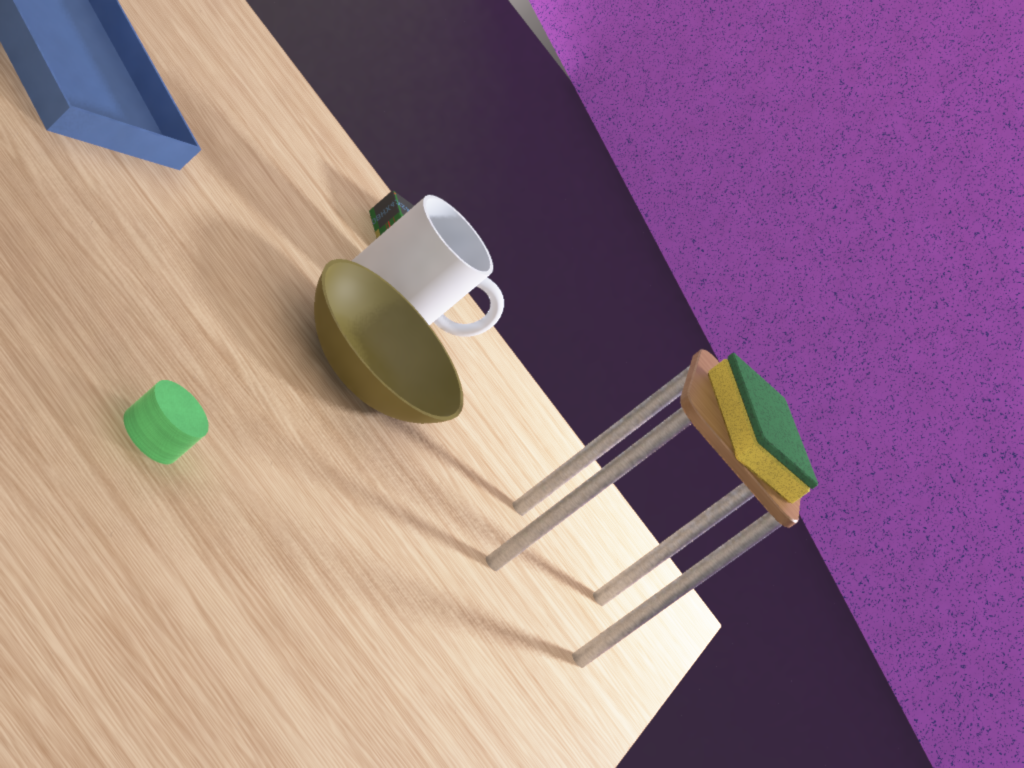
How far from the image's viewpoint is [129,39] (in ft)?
4.22

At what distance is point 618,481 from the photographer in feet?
12.83

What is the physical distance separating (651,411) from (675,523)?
275.4 centimetres

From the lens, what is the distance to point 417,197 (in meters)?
4.04

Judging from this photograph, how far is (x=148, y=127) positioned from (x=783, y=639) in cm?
306.7

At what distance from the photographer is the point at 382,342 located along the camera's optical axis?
4.327 feet

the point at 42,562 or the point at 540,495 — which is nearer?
the point at 42,562

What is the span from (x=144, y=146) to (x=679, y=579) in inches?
18.17

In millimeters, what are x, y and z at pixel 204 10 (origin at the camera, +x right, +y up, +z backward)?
(-251, 305, -1484)

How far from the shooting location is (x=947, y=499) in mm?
4571

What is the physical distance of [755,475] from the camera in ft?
3.91

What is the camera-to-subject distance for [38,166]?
1.11 metres

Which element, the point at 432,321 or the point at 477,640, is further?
the point at 432,321

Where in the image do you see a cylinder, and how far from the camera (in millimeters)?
(166,422), 989 millimeters

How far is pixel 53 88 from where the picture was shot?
1144mm

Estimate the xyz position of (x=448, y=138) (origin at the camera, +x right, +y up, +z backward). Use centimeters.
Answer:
(-15.7, 60.6, -448.7)

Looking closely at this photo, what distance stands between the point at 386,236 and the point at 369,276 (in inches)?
2.59

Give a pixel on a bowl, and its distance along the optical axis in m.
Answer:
(384, 346), 1.319 m

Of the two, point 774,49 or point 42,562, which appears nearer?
point 42,562
